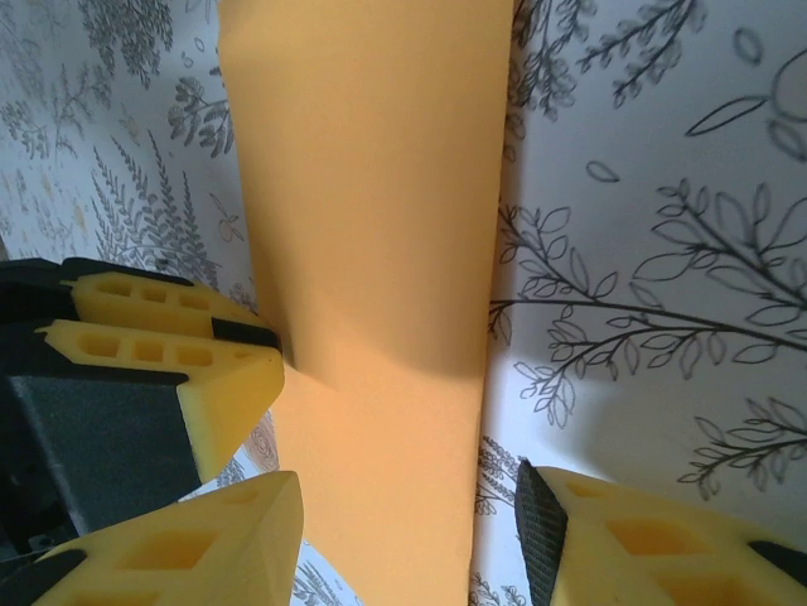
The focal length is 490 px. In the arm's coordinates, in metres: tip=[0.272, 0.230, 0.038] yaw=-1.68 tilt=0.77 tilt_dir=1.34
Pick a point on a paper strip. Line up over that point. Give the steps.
Paper strip: pixel (372, 227)
Spot straight below the gripper: (496, 427)
Gap right in the image ≈ -0.034 m
Gap up in the image ≈ 0.042 m
Image right, in the arm's axes = (cos(yaw), sin(yaw)) = (cos(-1.68), sin(-1.68)) = (-0.109, -0.994)
Image up, in the arm's axes = (-sin(yaw), cos(yaw)) = (0.994, -0.109)
Move = gap right * image right + gap up * image up = -0.034 * (-0.109, -0.994) + 0.042 * (0.994, -0.109) = (0.045, 0.029) m
Target = tip + move = (0.272, 0.230) + (0.045, 0.029) = (0.317, 0.259) m
Length of the move = sqrt(0.045^2 + 0.029^2) = 0.054 m
Already lined up (within 0.02 m)? 0.054 >= 0.02, so no
